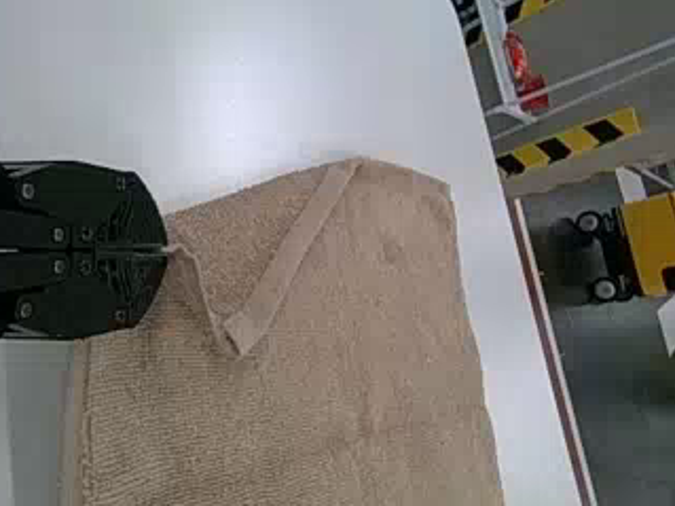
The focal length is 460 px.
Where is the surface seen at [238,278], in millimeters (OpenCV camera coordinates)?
(-60, 15, 272)

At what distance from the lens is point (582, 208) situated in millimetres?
4205

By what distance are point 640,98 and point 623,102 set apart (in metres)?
0.053

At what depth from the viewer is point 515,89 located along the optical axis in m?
1.773

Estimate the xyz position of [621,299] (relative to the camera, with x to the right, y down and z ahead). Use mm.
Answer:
(2243, 369, 3703)

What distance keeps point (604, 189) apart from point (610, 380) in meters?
2.373

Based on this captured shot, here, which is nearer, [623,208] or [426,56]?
[426,56]

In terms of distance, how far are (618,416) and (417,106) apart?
3.931 meters

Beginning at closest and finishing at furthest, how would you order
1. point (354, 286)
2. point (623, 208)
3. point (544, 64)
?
point (354, 286)
point (544, 64)
point (623, 208)

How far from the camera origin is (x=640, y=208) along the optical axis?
137.40 inches

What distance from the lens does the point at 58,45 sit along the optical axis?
232 millimetres

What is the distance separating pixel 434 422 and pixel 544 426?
196 mm

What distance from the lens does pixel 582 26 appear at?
185.0cm

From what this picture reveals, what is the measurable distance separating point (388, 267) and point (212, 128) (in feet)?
0.572

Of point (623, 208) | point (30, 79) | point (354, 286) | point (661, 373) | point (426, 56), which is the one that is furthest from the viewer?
point (661, 373)

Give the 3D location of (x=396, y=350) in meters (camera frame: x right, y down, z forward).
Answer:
(0.045, 0.075, 0.356)

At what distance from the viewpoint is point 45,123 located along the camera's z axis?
218 millimetres

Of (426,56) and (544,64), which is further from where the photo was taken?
(544,64)

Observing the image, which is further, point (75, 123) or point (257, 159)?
point (257, 159)

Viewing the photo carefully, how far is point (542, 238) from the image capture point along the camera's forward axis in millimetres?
3160

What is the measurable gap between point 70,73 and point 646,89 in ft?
6.596

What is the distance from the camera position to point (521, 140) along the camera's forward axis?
6.568ft

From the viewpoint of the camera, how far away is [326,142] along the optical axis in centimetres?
36.4
